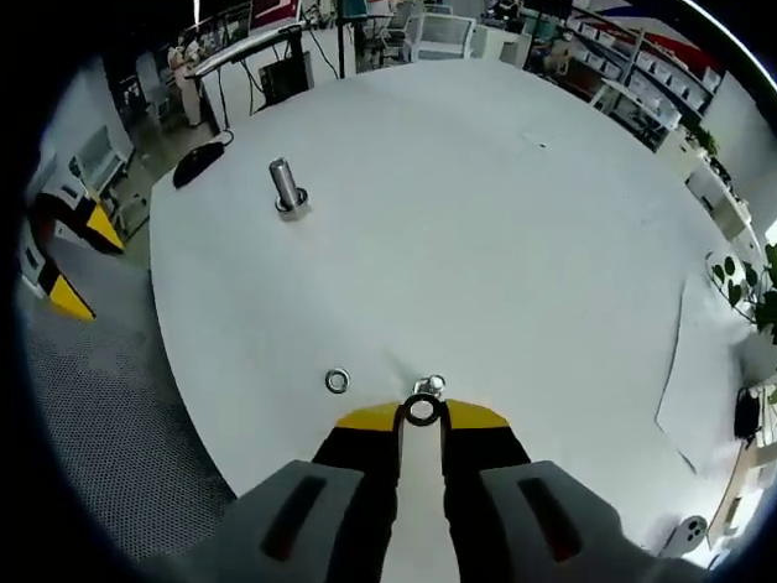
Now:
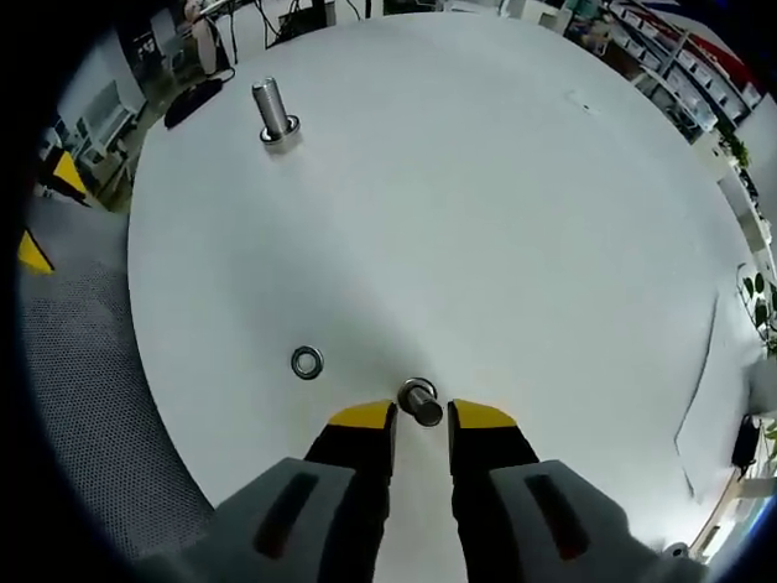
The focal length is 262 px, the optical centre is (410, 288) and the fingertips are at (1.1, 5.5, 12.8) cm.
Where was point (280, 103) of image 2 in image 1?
[291, 180]
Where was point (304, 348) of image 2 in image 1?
[334, 370]
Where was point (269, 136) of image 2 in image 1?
[283, 207]
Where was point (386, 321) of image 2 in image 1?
[393, 345]
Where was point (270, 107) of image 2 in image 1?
[284, 183]
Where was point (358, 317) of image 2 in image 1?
[371, 344]
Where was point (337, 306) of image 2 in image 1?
[355, 337]
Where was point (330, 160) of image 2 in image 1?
[336, 226]
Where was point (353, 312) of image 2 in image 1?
[367, 341]
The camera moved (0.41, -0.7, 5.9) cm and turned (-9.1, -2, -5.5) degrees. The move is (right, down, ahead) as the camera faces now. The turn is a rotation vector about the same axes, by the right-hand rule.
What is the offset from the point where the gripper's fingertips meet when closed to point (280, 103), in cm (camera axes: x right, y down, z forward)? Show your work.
In image 1: (291, 180)
Lens distortion: too large to triangulate
Depth: about 14.6 cm
Right of the camera: about -10.1 cm
Down from the camera: about -14.3 cm
From the fingertips = (right, down, depth) - fingertips = (-10.1, -14.3, 14.6) - (1.1, 5.5, 12.8) = (-11.2, -19.8, 1.8) cm
If I closed now, would that point be between the fingertips? no
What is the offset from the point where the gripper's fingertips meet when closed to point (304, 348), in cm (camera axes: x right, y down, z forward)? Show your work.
In image 1: (334, 370)
Lens distortion: small
Corrected for the turn = (334, 370) rotated by (9.1, 2, 5.5) degrees = (341, 319)
Shift in x = 341 - 304 = 37 px
Pixels from centre = 341 - 410 = -69 px
Depth = (focal length * move right - pixels from centre * move ahead) / shift = (262 * 0.41 - (-69) * 5.9) / 37 = (107.42 - (-407.1)) / 37 = 514.52 / 37 = 13.9 cm
Right of the camera: about -6.1 cm
Down from the camera: about 3.5 cm
From the fingertips = (right, down, depth) - fingertips = (-6.1, 3.5, 13.9) - (1.1, 5.5, 12.8) = (-7.2, -2.0, 1.1) cm
If I closed now, would that point be between the fingertips? no
